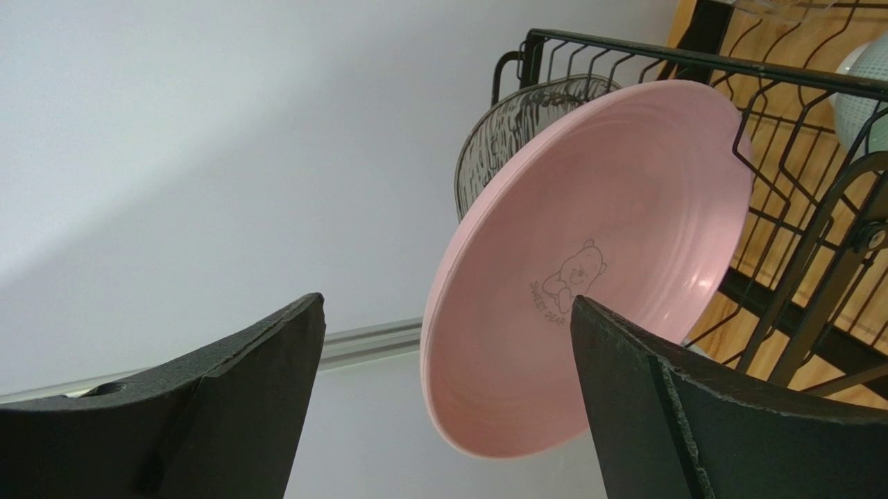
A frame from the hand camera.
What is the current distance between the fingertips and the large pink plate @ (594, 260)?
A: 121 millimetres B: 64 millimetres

A

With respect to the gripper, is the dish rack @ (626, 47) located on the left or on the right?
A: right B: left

A

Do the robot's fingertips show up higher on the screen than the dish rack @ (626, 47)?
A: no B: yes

A

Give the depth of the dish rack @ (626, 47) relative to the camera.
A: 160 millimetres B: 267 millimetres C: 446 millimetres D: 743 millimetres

B

